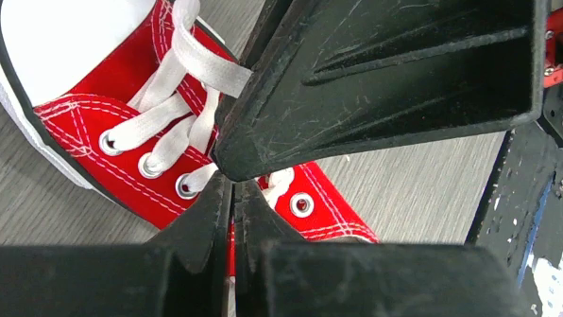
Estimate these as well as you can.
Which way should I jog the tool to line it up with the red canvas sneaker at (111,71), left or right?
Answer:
left
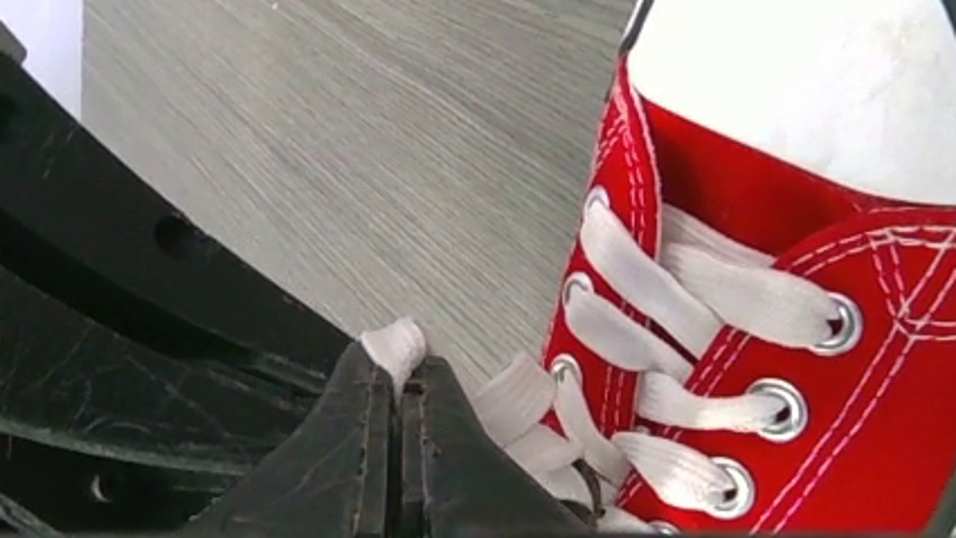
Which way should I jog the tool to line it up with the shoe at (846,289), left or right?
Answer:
right
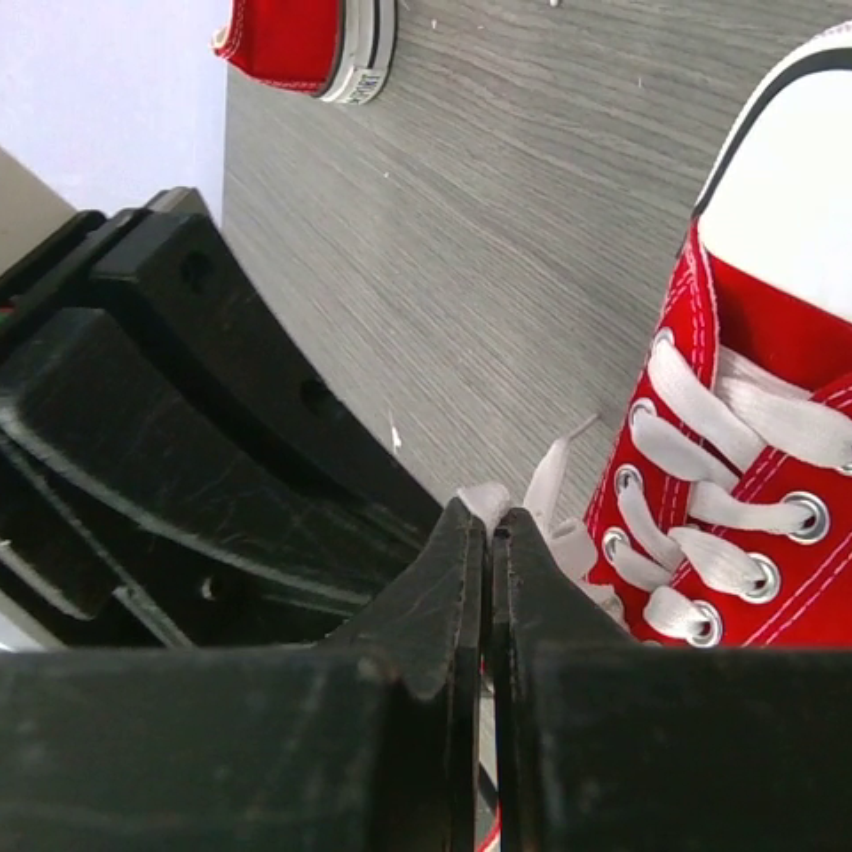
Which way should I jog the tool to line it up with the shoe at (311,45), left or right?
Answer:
left
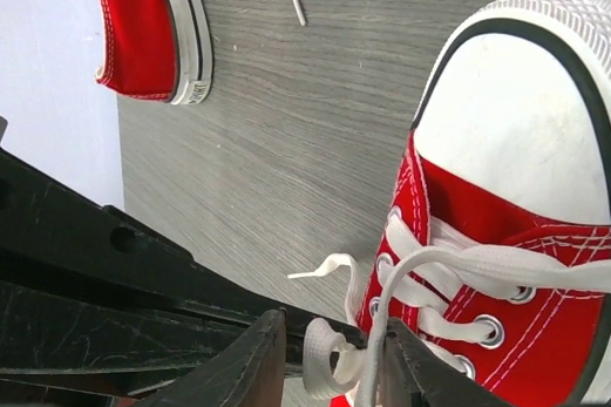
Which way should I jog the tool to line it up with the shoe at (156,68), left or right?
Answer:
left
